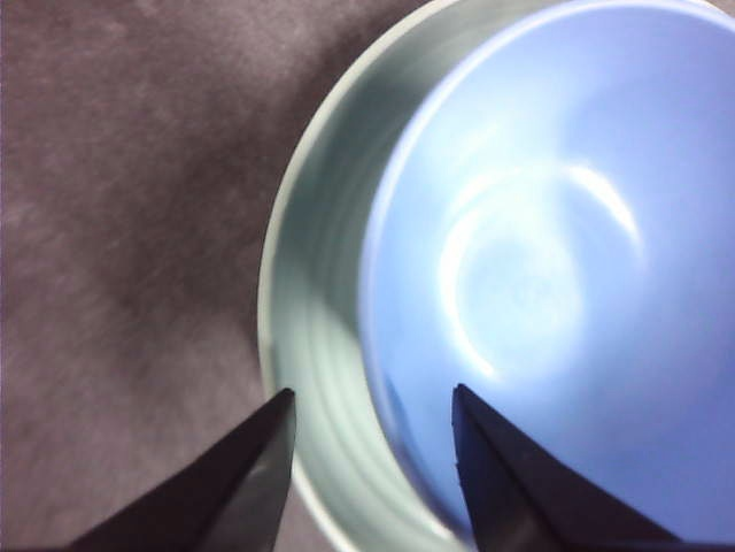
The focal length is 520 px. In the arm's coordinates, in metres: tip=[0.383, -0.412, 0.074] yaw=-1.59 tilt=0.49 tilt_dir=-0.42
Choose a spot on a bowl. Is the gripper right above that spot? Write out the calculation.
Bowl: at (551, 265)
Where the gripper would land: (380, 402)
Gap right in the image ≈ 0.064 m
Gap up in the image ≈ 0.036 m
Image right, in the arm's axes = (cos(yaw), sin(yaw)) = (cos(-1.59), sin(-1.59)) = (-0.019, -1.000)
Image up, in the arm's axes = (-sin(yaw), cos(yaw)) = (1.000, -0.019)
Move = gap right × image right + gap up × image up = 0.064 × (-0.019, -1.000) + 0.036 × (1.000, -0.019) = (0.035, -0.065) m
Target = tip + move = (0.383, -0.412) + (0.035, -0.065) = (0.418, -0.477) m
Distance to move = √(0.035² + (-0.065)²) = 0.074 m
Lined up (within 0.02 m)? 0.074 ≥ 0.02, so no
